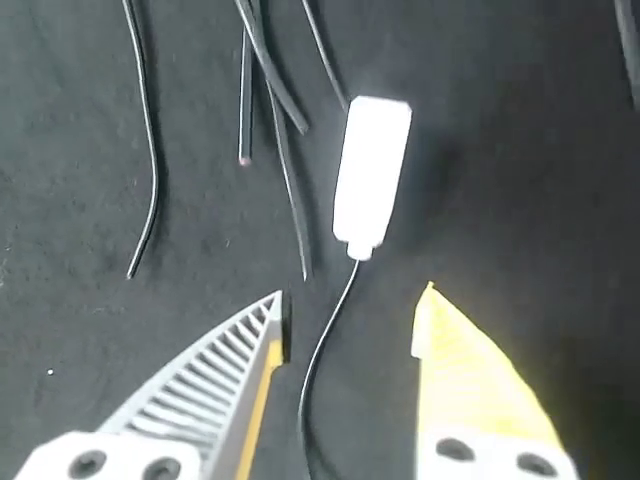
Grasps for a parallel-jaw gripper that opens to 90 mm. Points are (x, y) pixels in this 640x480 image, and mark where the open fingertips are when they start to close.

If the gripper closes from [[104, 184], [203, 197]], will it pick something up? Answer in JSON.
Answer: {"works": false, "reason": "slips"}

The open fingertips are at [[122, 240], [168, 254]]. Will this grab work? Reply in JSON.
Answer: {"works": true}

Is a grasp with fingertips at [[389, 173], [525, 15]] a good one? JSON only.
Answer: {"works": false, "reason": "finger_hits_object"}

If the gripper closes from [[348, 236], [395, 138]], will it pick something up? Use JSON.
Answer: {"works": false, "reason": "too_narrow"}

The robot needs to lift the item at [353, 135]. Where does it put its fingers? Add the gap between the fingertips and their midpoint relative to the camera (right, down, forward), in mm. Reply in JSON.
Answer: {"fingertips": [[319, 179], [426, 197]], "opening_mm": 42, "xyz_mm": [24, -18, 178]}

